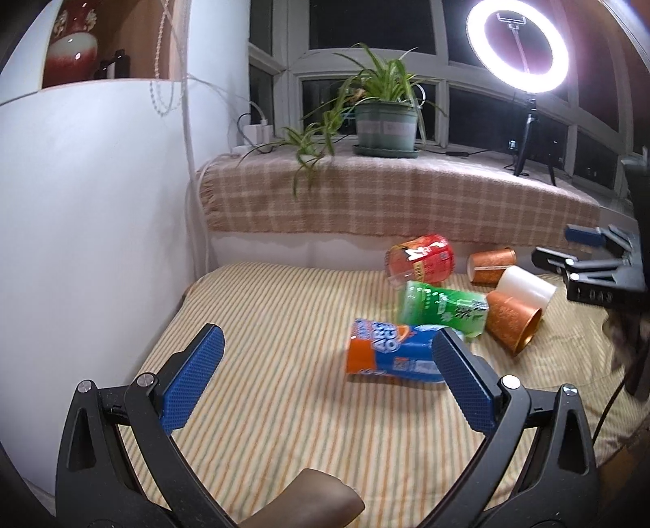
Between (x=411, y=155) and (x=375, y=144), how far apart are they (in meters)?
0.077

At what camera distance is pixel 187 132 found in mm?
398

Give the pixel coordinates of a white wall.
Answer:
(93, 195)

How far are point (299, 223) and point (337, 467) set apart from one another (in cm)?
39.2

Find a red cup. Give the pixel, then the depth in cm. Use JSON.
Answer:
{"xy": [423, 260], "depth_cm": 35.8}

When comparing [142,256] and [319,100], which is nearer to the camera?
[142,256]

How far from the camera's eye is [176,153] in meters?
0.386

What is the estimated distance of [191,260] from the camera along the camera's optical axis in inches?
18.55

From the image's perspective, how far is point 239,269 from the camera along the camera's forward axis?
1.584 ft

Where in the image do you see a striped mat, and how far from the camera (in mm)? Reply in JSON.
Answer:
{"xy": [263, 325], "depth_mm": 342}

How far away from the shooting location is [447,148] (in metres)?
0.981

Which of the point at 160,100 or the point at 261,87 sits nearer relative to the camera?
the point at 160,100

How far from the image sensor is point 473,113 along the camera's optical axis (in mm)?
896

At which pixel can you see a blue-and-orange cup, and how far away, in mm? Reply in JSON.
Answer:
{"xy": [390, 357], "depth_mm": 232}

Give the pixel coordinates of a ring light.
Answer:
(518, 45)

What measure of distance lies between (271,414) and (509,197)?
51.1cm

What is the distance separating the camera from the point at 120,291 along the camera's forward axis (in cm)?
28.2

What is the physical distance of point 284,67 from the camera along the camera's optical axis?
87.4 cm

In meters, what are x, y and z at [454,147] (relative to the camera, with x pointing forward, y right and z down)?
(0.984, 0.607, -0.516)

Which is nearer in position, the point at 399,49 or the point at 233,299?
the point at 233,299

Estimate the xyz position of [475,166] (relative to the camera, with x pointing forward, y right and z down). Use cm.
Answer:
(45.3, 33.1, -19.9)

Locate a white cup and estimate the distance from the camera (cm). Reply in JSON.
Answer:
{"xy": [526, 286], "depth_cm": 29.0}

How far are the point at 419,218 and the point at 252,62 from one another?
2.521 ft
